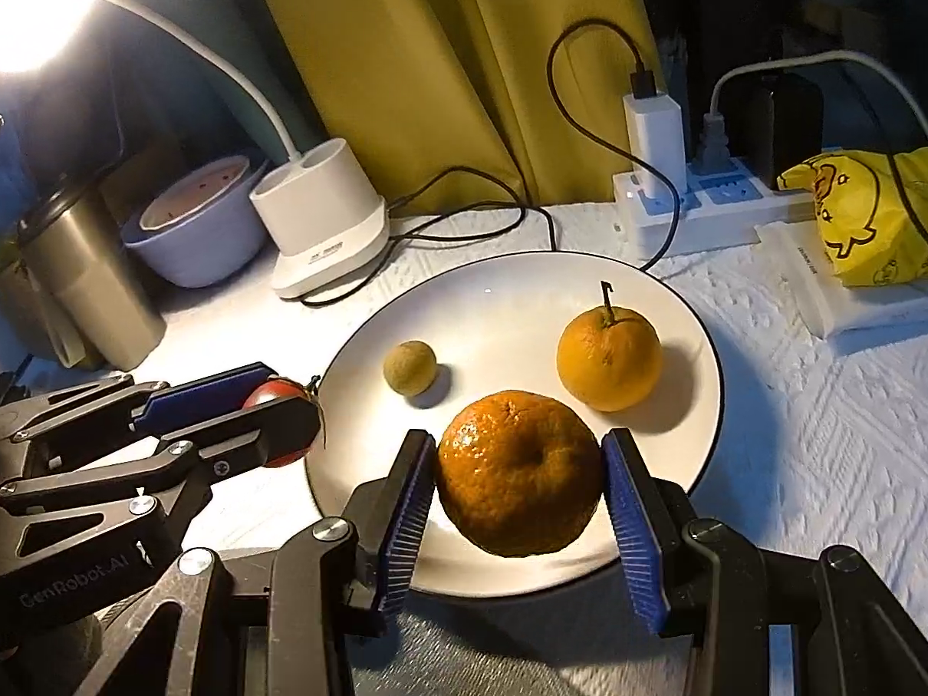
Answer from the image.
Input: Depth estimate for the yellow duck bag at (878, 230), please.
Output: 17.1 centimeters
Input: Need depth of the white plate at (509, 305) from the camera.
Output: 24.9 centimeters
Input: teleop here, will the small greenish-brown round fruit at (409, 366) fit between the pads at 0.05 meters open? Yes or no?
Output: yes
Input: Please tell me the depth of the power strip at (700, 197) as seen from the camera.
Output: 26.7 centimeters
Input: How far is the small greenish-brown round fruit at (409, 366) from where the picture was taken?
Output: 21.8 centimeters
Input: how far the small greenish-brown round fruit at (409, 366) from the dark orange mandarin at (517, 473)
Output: 12.6 centimeters
